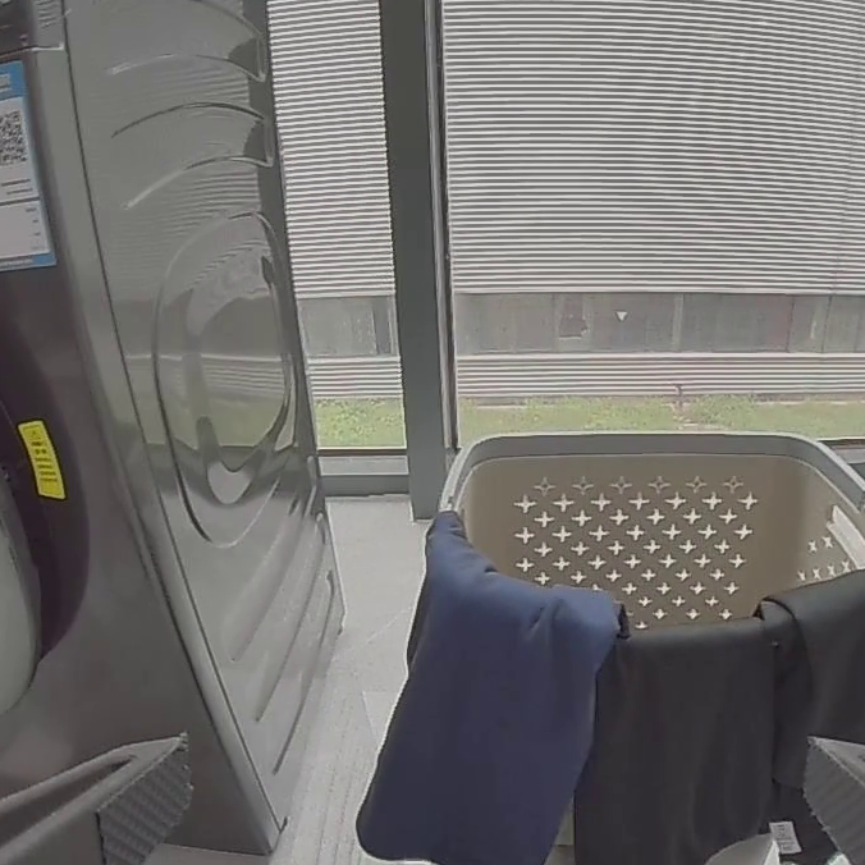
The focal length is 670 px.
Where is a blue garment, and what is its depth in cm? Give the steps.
Pixel: (483, 753)
Opposite edges: (407, 683), (591, 729)
Size in the image = √((591 - 407)² + (729 - 683)²) = 190 px
Real size ≈ 13.5 cm
Depth = focal length × real size / size in the image = 670 × 13.5 / 190 = 47.6 cm
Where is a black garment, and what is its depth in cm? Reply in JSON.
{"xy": [678, 773], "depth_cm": 45.9}
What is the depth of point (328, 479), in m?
1.209
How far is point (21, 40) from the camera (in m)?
0.267
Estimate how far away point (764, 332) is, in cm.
116.8
